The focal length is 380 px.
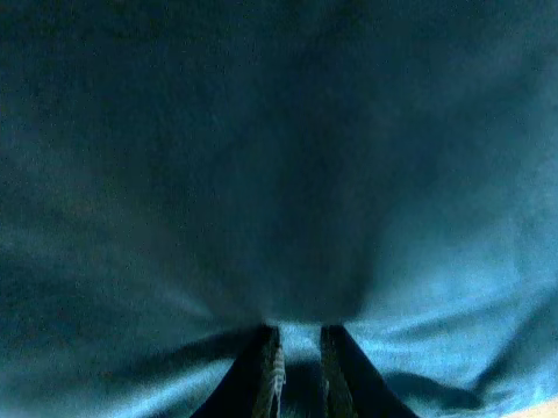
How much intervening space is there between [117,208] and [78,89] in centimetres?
2.8

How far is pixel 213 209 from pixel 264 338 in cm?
3.3

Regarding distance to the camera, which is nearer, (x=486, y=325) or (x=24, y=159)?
(x=24, y=159)

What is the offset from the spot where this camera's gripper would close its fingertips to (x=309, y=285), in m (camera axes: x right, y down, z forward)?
(0.004, -0.013, 0.011)

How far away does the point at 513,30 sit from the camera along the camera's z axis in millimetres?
80

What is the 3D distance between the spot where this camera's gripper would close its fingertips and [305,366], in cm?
2.8

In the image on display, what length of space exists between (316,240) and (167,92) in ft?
0.166

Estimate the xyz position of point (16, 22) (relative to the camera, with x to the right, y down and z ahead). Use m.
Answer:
(-0.046, -0.033, 0.069)

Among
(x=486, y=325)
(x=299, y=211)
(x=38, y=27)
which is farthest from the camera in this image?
(x=486, y=325)

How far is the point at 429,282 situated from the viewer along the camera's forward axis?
110mm

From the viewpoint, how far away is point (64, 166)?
0.277ft

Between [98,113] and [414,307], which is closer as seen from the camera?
[98,113]

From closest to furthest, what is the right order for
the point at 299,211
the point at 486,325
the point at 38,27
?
the point at 38,27, the point at 299,211, the point at 486,325

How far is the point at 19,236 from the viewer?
90 mm

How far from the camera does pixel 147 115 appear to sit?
3.17 inches

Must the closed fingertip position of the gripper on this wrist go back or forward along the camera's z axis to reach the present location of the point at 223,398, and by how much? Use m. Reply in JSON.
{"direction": "back", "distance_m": 0.036}

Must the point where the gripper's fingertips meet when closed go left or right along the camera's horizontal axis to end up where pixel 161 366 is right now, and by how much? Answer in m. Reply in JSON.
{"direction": "left", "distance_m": 0.039}

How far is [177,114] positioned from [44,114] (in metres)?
0.026

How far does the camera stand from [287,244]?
0.100 metres

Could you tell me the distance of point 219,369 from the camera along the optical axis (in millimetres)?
113

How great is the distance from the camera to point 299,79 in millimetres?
81

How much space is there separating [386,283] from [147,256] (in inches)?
2.60

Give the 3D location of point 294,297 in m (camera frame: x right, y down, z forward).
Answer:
(0.005, 0.025, 0.108)

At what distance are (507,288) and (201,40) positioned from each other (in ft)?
0.387

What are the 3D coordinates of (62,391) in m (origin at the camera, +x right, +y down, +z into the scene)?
(-0.062, 0.052, 0.111)

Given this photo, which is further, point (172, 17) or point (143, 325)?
point (143, 325)

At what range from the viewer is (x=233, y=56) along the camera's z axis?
76 mm
